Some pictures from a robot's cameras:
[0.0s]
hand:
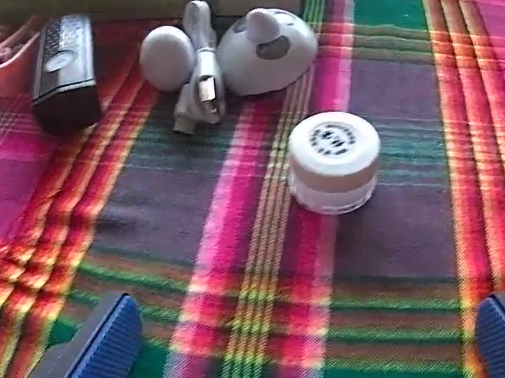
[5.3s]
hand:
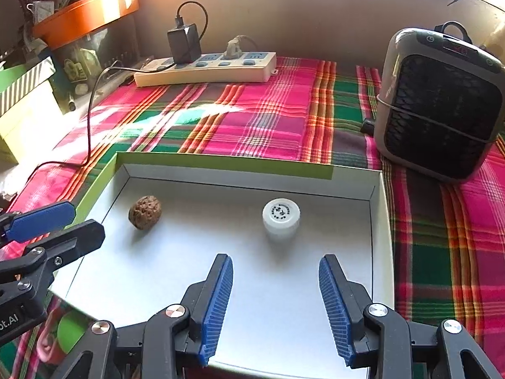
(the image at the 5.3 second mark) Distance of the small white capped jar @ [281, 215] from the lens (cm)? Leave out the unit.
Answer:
18.0
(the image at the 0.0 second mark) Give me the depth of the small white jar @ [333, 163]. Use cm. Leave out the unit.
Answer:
13.1
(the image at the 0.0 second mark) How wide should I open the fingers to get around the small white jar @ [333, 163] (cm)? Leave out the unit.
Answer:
2.6
